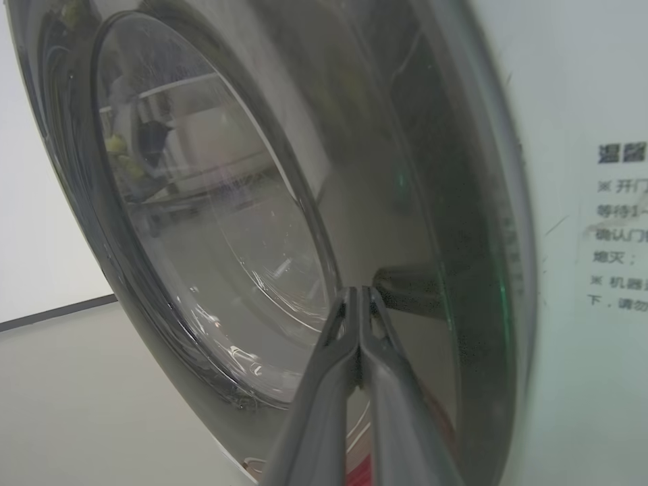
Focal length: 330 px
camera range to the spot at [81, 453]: 69.6 centimetres
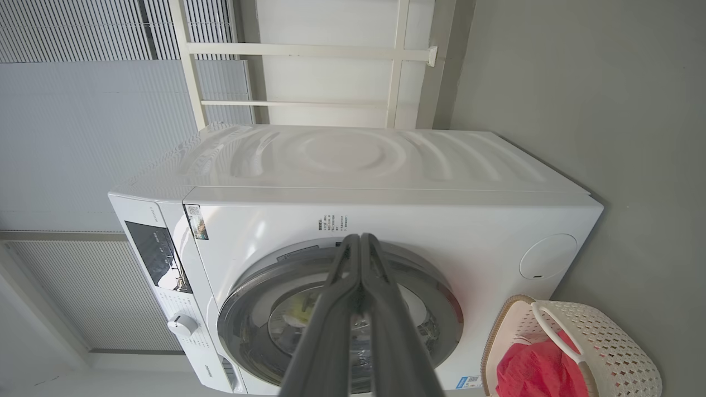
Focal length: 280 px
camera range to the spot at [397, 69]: 100.7 centimetres
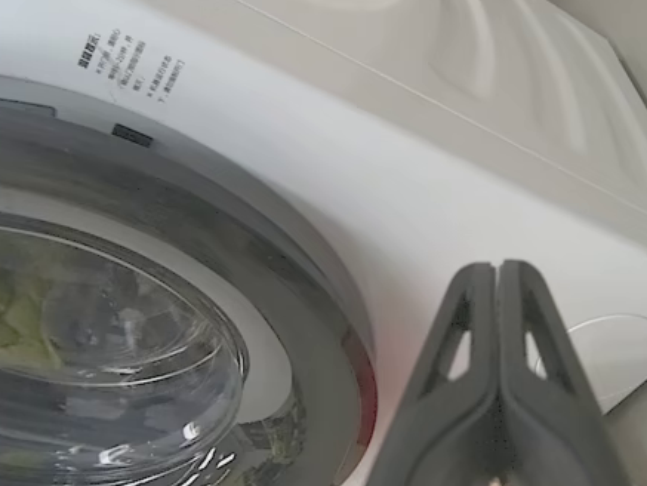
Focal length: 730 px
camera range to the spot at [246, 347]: 50.0 centimetres
